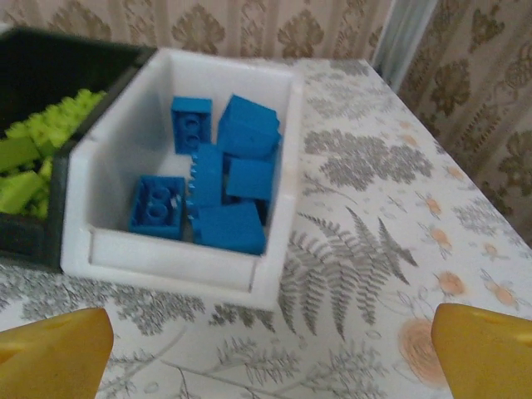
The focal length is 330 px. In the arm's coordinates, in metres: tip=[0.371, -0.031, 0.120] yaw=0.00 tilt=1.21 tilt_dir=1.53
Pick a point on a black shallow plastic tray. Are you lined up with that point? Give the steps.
Black shallow plastic tray: at (46, 66)
Going straight down, the gripper lands: below the image
Gap right in the image ≈ -0.182 m
Gap up in the image ≈ 0.232 m
Image right, in the arm's axes = (cos(yaw), sin(yaw)) = (cos(0.00), sin(0.00)) = (1.000, 0.000)
Image up, in the arm's axes = (-sin(yaw), cos(yaw)) = (0.000, 1.000)
Move = gap right × image right + gap up × image up = -0.182 × (1.000, 0.000) + 0.232 × (0.000, 1.000) = (-0.182, 0.232) m
Goal = tip + move = (0.371, -0.031) + (-0.182, 0.232) = (0.189, 0.201) m
Length of the move = √((-0.182)² + 0.232²) = 0.295 m
Lined up (within 0.02 m)? 0.295 ≥ 0.02, so no
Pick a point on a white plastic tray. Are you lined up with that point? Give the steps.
White plastic tray: at (128, 145)
Going straight down, the gripper lands: below the image
Gap right in the image ≈ -0.086 m
Gap up in the image ≈ 0.132 m
Image right, in the arm's axes = (cos(yaw), sin(yaw)) = (cos(0.00), sin(0.00)) = (1.000, 0.000)
Image up, in the arm's axes = (-sin(yaw), cos(yaw)) = (0.000, 1.000)
Move = gap right × image right + gap up × image up = -0.086 × (1.000, 0.000) + 0.132 × (0.000, 1.000) = (-0.086, 0.132) m
Goal = tip + move = (0.371, -0.031) + (-0.086, 0.132) = (0.285, 0.101) m
Length of the move = √((-0.086)² + 0.132²) = 0.158 m
Lined up (within 0.02 m)? 0.158 ≥ 0.02, so no
